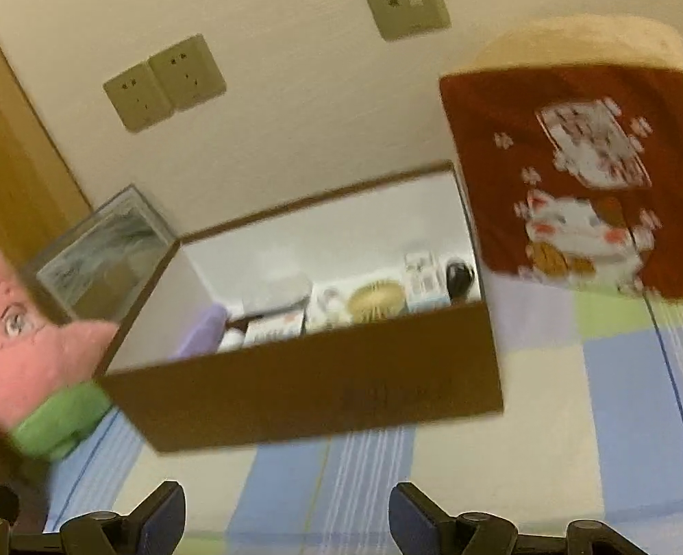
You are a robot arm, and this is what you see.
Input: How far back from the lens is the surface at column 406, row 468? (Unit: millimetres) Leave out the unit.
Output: 382
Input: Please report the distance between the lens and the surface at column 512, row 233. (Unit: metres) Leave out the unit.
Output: 0.497
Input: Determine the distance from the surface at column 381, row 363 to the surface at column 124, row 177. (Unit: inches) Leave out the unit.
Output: 22.4
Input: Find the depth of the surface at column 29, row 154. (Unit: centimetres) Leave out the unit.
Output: 66.1
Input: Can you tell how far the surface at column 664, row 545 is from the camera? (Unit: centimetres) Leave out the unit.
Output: 25.4
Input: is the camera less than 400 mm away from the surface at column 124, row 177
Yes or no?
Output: no
